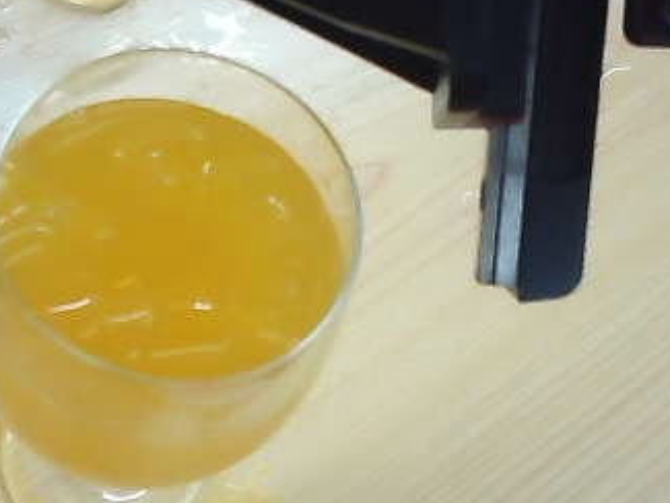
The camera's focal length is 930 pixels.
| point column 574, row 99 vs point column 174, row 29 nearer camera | Point column 574, row 99. |
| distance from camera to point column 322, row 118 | 16.3 in. |
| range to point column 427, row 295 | 15.5 in. |
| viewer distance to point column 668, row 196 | 17.6 in. |
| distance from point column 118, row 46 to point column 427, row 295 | 6.7 in. |
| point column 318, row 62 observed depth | 16.8 in. |
